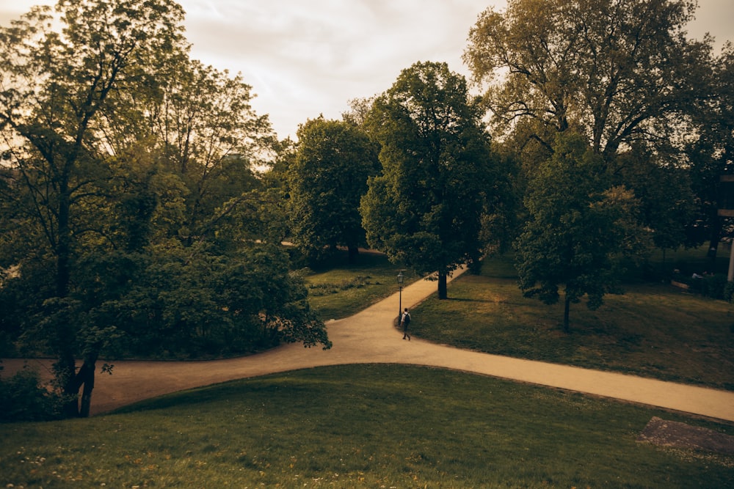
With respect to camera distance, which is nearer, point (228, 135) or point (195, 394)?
point (195, 394)

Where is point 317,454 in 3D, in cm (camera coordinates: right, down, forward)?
(-116, 495, 1044)

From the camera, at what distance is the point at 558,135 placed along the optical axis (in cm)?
2436

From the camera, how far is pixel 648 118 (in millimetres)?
32875

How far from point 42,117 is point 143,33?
4264 millimetres

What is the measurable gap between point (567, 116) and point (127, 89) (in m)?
29.1

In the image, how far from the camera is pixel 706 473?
10.8 m

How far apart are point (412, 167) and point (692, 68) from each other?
69.5 feet

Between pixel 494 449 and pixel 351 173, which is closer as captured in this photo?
pixel 494 449

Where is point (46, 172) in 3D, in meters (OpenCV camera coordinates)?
(-10.20, -2.29, 14.13)

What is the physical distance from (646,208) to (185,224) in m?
33.1

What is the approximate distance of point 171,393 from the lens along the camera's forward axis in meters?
16.7

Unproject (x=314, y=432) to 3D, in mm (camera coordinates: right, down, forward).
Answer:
(-1416, 5071, 11984)

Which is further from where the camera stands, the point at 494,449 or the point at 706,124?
the point at 706,124

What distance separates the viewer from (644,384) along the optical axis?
60.3ft

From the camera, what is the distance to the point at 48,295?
14.5 m

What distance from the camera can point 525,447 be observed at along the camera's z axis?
11812 mm

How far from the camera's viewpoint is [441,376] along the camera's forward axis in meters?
18.6

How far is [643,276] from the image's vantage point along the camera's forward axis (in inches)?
1475

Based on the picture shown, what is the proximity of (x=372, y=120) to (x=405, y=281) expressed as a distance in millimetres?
14185

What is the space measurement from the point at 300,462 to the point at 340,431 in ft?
7.83

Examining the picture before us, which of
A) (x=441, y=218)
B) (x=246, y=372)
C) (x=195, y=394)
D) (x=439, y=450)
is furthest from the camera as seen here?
(x=441, y=218)

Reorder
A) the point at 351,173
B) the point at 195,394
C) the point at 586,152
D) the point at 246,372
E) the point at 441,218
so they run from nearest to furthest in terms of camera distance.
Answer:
the point at 195,394 < the point at 246,372 < the point at 586,152 < the point at 441,218 < the point at 351,173
